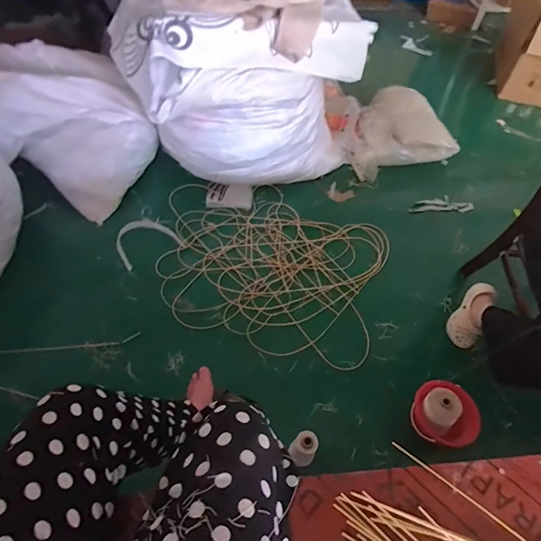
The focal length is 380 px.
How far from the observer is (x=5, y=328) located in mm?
1414

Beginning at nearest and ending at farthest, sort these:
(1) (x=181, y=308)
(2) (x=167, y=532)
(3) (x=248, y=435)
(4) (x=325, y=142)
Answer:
(2) (x=167, y=532) < (3) (x=248, y=435) < (1) (x=181, y=308) < (4) (x=325, y=142)

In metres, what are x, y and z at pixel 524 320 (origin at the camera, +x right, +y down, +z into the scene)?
(0.814, 0.162, 1.225)

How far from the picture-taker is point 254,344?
1412 mm

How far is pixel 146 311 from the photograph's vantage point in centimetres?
158.0

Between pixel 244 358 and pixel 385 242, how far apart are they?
80.8 cm

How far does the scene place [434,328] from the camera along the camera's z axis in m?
1.440

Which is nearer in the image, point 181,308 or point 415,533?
point 415,533

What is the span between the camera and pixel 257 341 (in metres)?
1.419

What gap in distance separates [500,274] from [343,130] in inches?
47.59

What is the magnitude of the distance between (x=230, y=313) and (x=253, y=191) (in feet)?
2.214

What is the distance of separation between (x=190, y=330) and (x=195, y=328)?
0.022 meters

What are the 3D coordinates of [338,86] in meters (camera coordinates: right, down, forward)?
(0.430, -1.159, 2.405)

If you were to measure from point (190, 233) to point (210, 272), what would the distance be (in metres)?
0.253

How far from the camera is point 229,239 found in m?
1.698

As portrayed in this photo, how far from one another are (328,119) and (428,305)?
4.011 ft

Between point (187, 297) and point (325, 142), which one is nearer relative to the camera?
point (187, 297)

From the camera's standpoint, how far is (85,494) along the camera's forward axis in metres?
0.473

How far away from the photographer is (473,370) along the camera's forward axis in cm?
128.2

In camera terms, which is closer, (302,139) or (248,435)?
(248,435)

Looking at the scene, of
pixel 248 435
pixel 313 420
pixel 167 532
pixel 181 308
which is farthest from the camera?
pixel 181 308

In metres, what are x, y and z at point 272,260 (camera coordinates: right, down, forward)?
(0.007, -0.043, 1.634)

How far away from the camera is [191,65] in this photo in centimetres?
139.0
